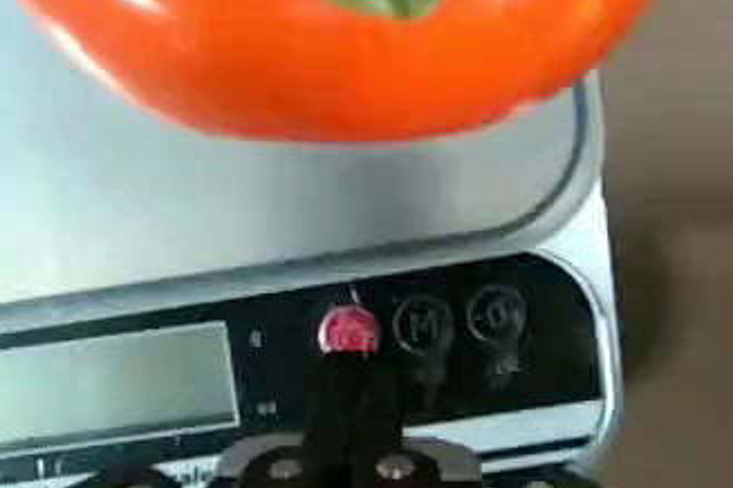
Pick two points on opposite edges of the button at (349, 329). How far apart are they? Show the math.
Real span ≈ 1.2 cm
Edge pixels: (319, 329), (379, 329)
Span in the image = 379 - 319 = 60 px
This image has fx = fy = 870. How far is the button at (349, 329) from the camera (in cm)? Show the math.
Depth = focal length × real span / span in the image = 870 × 1.2 / 60 = 17.4 cm
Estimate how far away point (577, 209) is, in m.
0.158
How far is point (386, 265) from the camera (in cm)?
15.5
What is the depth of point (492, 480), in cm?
17.4
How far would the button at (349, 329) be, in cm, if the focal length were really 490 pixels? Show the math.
Depth = focal length × real span / span in the image = 490 × 1.2 / 60 = 9.8 cm
